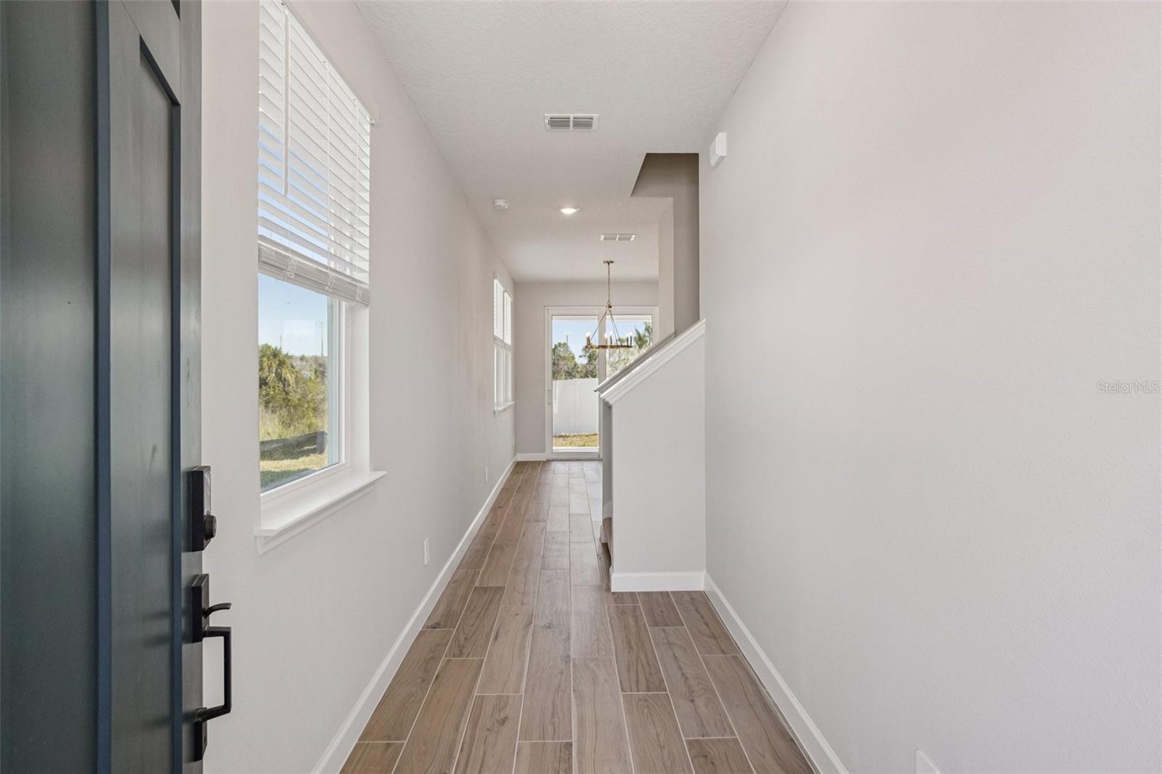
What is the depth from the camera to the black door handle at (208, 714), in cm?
111.2
